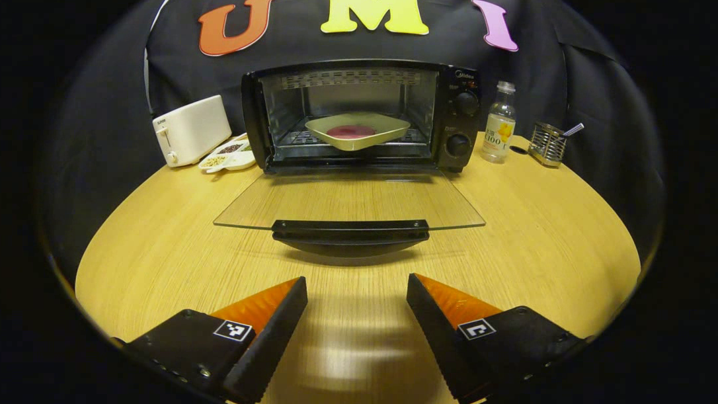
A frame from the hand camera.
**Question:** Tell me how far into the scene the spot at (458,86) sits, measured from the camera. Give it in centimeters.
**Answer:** 20.2

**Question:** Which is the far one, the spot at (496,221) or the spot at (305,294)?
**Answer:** spot at (496,221)

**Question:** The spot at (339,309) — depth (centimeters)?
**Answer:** 14.4

